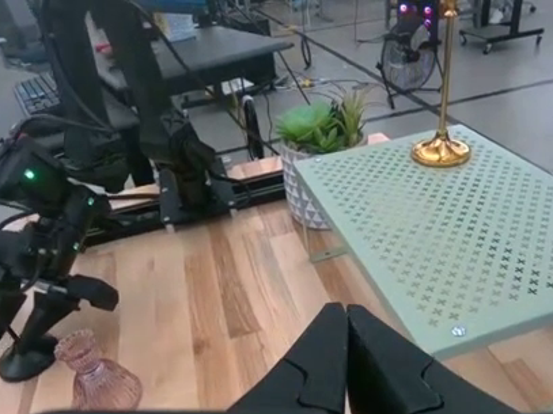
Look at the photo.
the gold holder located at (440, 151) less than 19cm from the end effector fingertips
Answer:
no
